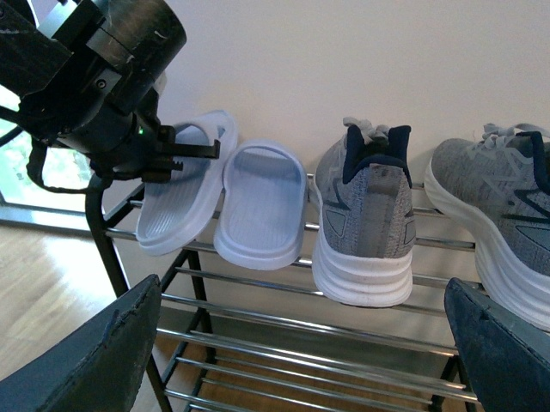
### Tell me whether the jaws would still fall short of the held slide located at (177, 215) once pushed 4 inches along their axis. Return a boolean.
true

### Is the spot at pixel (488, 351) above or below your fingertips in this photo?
below

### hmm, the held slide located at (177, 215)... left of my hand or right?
left

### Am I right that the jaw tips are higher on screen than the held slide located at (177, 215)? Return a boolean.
false

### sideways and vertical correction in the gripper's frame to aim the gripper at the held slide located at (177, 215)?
4.0 inches to the left, 3.9 inches down

